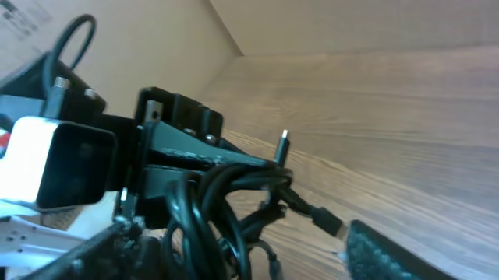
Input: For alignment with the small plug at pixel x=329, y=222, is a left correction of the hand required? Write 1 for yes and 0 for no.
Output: 0
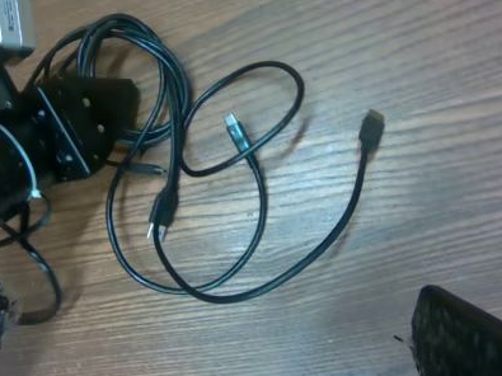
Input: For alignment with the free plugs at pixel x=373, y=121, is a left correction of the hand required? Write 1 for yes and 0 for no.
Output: 0
